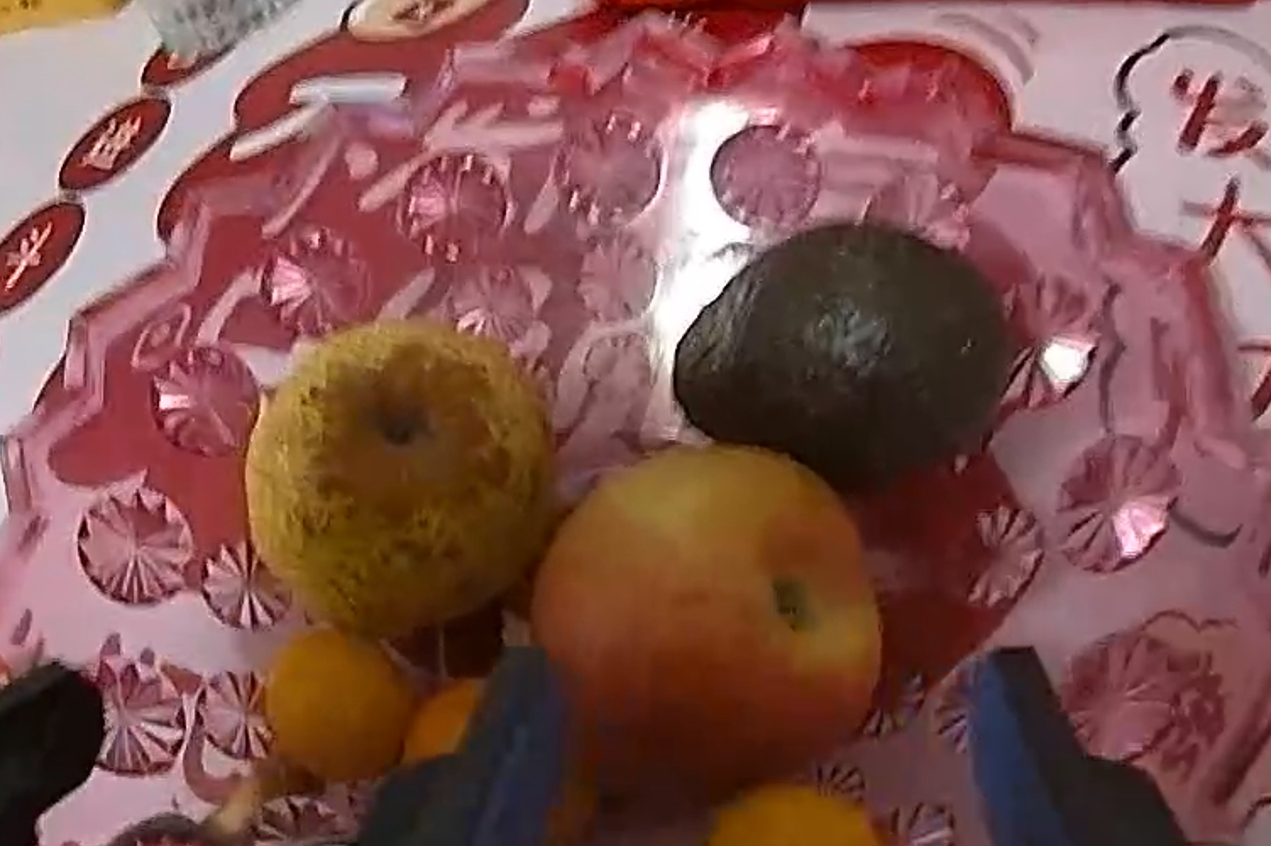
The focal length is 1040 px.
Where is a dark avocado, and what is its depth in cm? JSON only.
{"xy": [847, 351], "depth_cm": 19.9}
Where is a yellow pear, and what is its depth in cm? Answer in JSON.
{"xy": [396, 471], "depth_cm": 19.4}
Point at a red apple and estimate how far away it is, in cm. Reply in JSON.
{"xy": [706, 611], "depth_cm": 17.2}
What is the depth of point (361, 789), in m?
0.198
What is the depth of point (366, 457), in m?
0.193
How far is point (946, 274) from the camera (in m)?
0.199
